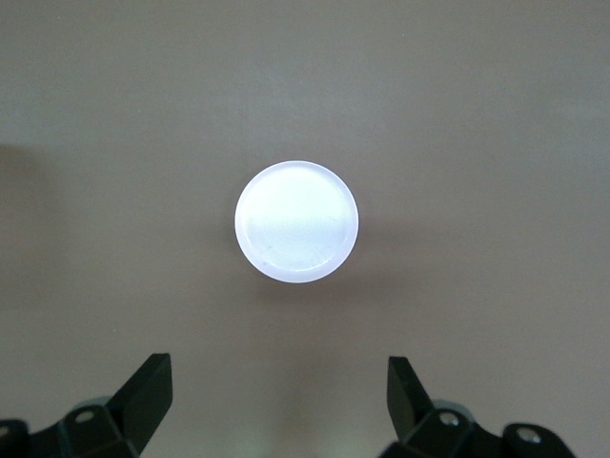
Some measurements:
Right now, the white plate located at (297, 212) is 402 millimeters from the gripper tips.
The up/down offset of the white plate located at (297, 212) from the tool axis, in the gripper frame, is 41 millimeters up.
